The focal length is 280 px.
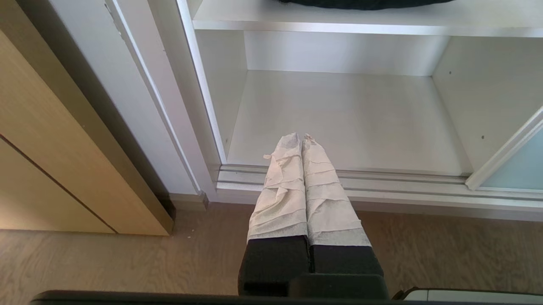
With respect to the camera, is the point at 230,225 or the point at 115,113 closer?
the point at 115,113

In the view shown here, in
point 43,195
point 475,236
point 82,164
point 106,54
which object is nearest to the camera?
point 106,54

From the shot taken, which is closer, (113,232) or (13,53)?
(13,53)

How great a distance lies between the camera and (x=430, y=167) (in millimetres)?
899

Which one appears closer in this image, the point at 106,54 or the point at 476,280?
the point at 106,54

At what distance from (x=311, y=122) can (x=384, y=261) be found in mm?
524

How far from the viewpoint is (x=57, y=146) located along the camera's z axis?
499 mm

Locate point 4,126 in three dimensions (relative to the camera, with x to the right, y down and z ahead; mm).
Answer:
(-462, -51, 471)

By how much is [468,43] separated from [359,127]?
431 mm

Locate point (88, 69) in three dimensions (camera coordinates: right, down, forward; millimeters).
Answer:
(-317, -151, 470)

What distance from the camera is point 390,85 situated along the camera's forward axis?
1.158 meters

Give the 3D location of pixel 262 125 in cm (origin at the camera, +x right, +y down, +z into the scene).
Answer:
(-3.7, -11.6, 102.8)

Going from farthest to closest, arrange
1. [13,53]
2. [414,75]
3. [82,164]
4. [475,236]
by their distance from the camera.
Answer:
[414,75] → [475,236] → [82,164] → [13,53]

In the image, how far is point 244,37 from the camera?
1.105 m

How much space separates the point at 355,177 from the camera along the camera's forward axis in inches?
34.92

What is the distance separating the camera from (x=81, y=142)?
0.475 m

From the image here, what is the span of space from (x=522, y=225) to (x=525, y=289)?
0.210 m

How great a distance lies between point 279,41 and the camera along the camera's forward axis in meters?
1.117

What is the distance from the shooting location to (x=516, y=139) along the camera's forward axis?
66.2 cm

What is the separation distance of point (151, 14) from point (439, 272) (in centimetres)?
92.0

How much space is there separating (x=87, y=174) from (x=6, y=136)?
0.473ft

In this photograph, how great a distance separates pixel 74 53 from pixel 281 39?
0.813 metres

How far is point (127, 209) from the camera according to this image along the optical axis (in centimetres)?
70.4
